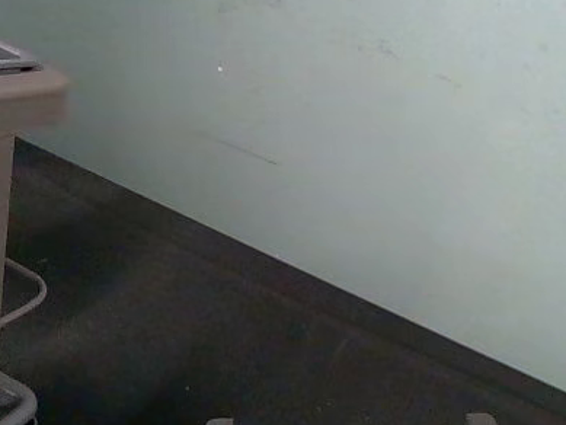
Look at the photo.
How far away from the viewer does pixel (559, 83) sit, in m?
0.603 m
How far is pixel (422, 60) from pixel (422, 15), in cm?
4.8 cm
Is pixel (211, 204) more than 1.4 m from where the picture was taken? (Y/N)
N
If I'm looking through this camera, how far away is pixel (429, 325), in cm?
75.5 cm
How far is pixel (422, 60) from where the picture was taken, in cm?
64.4 cm
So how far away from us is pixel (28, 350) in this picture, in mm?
294 mm
